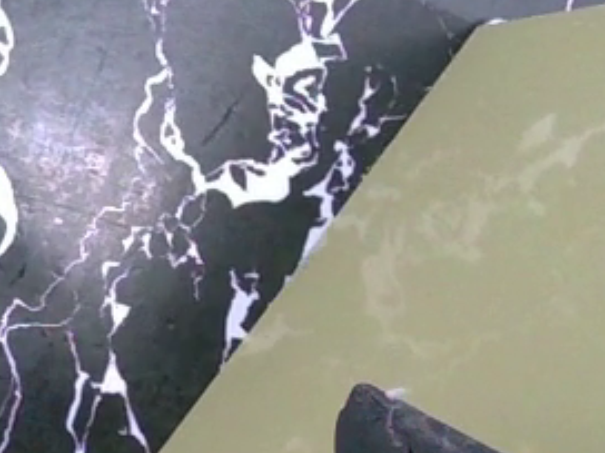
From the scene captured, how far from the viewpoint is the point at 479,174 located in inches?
9.64

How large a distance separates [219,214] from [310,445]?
88mm

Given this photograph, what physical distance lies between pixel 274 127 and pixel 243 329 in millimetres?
60

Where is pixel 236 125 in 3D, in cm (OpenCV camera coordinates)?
(-2.0, -2.9, 28.3)

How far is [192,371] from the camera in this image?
0.284 metres

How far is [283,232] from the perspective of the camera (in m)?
0.291

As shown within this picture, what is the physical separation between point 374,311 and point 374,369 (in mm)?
21

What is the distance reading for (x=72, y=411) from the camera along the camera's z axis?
27.0cm

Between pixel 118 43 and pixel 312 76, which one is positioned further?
pixel 312 76

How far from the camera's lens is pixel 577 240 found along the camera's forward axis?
0.198 m

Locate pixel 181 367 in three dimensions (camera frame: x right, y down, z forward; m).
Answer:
(-0.036, 0.042, 0.282)

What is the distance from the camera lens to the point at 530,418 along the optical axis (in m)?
0.175

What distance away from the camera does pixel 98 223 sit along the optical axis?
26.8cm

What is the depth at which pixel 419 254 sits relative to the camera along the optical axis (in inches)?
9.46

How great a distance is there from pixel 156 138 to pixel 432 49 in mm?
88

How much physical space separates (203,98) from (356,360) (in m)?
0.093

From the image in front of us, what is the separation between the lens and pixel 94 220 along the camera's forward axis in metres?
0.268

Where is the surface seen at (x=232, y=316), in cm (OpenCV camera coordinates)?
(-2.1, 2.7, 28.7)

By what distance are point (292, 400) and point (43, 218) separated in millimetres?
85
